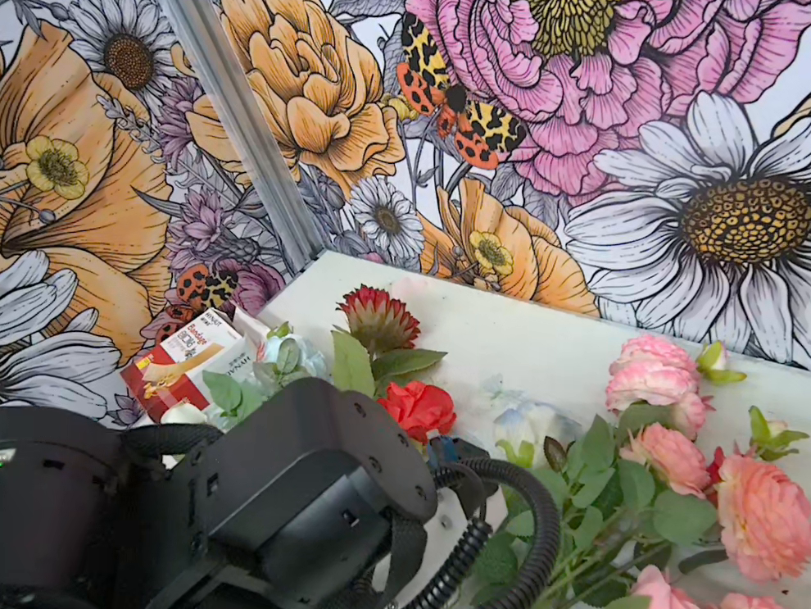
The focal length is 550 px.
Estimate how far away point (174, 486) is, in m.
0.201
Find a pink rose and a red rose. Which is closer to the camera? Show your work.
Pink rose: at (767, 529), depth ≈ 34.7 cm
Red rose: at (423, 406), depth ≈ 51.1 cm
Depths: 34.7 < 51.1
Closer: pink rose
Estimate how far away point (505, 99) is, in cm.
51.0
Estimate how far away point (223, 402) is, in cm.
56.6
